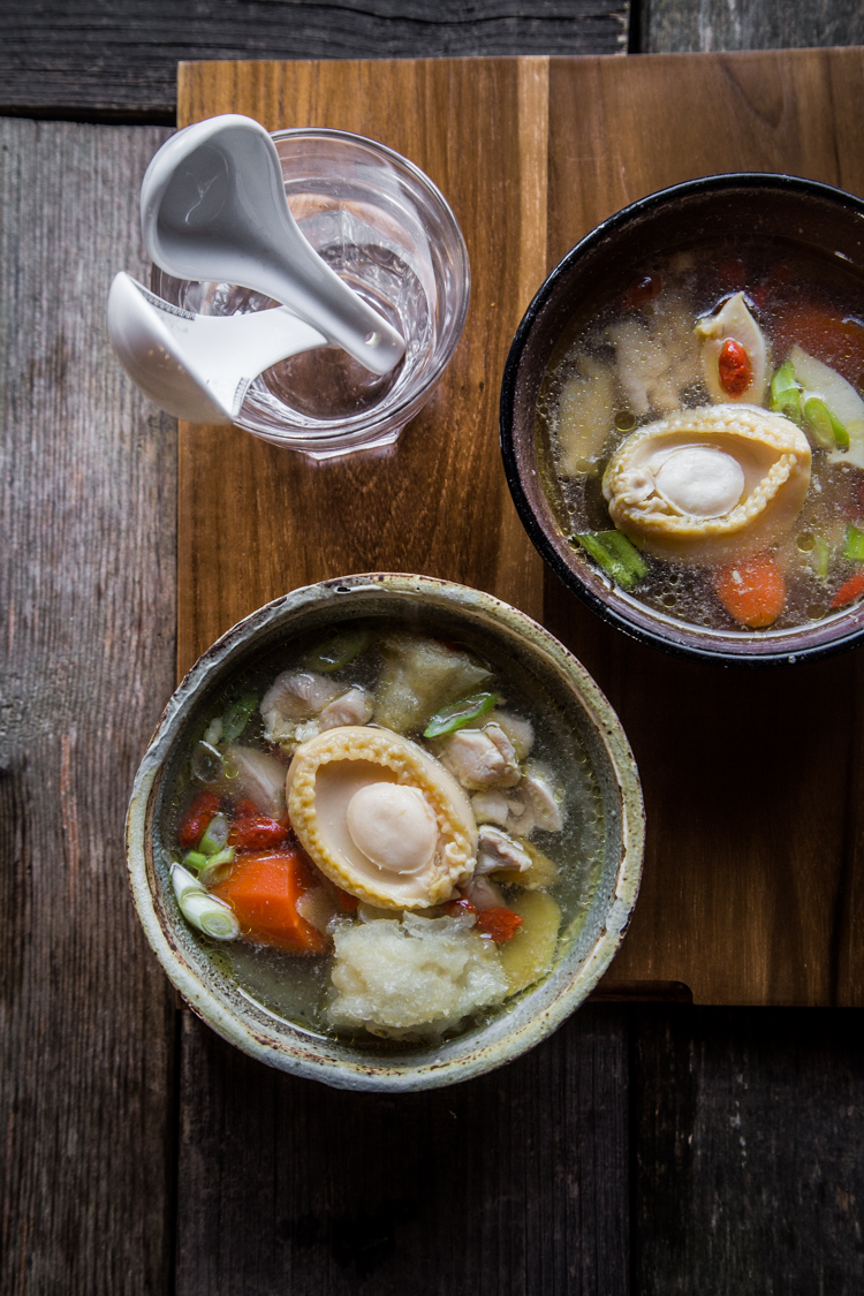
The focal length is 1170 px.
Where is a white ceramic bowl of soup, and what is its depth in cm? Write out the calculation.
Location: (590, 823)
Opposite edges: (209, 1022), (574, 660)
Apparent size = sqrt((574 - 209)^2 + (1022 - 660)^2) = 514 px
True size ≈ 14.3 cm
Distance from the camera = focal length * true size / apparent size = 1170 * 14.3 / 514 = 32.6 cm
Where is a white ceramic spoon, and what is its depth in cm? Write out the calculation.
Location: (250, 232)
Opposite edges: (159, 149), (391, 366)
Apparent size = sqrt((391 - 159)^2 + (366 - 149)^2) = 318 px
True size ≈ 9.0 cm
Distance from the camera = focal length * true size / apparent size = 1170 * 9.0 / 318 = 33.1 cm
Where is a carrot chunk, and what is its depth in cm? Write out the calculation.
Location: (272, 900)
Opposite edges: (241, 856), (310, 953)
Apparent size = sqrt((310 - 241)^2 + (953 - 856)^2) = 119 px
True size ≈ 3.5 cm
Distance from the camera = focal length * true size / apparent size = 1170 * 3.5 / 119 = 34.4 cm
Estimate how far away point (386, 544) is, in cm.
36.7
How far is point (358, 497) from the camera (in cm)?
36.8
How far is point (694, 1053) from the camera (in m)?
0.393
